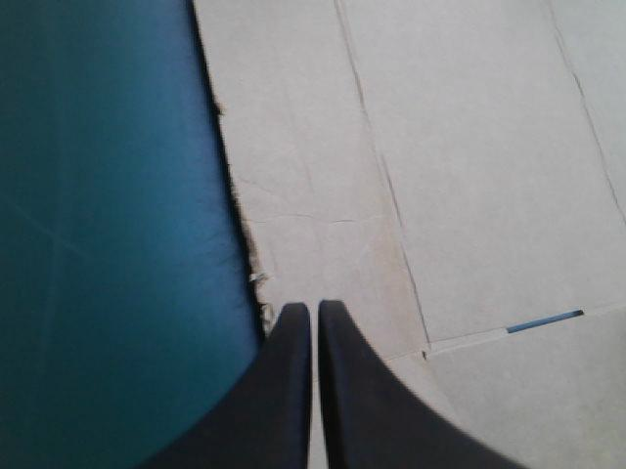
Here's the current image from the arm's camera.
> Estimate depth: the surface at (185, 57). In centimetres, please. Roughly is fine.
31
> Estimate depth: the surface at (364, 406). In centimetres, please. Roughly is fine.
7
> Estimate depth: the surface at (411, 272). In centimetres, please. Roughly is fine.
31
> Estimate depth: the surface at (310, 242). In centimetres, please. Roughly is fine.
30
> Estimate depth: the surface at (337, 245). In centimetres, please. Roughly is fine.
30
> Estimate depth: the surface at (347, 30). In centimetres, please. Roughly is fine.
35
